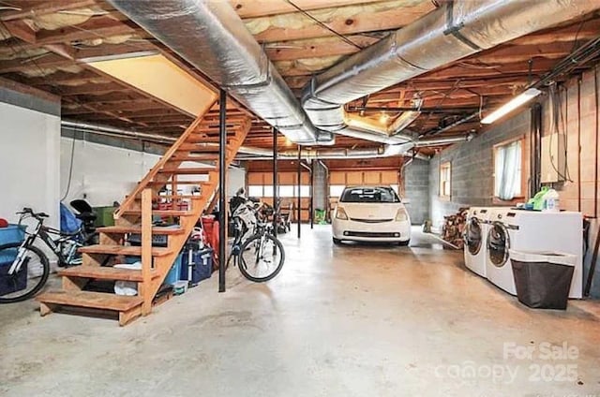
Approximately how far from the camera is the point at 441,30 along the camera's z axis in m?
2.29

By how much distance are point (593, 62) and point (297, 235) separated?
6.38 m

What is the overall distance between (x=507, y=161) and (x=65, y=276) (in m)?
6.15

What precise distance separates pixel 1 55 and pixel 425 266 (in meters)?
5.50

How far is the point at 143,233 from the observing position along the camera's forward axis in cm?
313

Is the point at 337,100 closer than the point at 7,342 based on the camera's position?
No

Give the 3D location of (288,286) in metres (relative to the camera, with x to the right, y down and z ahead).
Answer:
(-0.13, 0.96, 3.98)

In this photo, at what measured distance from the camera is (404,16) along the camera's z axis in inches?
107

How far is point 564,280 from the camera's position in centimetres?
318

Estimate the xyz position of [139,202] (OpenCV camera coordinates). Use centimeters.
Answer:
(-183, 5, 417)

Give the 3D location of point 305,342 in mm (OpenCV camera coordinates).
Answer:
(35, 981, 2502)

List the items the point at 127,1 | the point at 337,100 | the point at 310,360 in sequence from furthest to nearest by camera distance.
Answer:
the point at 337,100, the point at 310,360, the point at 127,1

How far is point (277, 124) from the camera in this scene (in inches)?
193

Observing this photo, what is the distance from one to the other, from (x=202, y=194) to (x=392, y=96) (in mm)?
2870

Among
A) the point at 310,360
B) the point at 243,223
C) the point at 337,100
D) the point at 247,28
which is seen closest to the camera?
the point at 310,360

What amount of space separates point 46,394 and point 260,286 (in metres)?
2.30

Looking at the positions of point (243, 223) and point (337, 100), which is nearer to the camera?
point (337, 100)

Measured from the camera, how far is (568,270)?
3.19 m

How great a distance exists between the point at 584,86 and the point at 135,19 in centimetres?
422

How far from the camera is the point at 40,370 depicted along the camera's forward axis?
2102 mm

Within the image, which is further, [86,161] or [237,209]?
[86,161]

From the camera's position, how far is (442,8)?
226 cm

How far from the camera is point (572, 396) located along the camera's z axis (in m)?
1.85
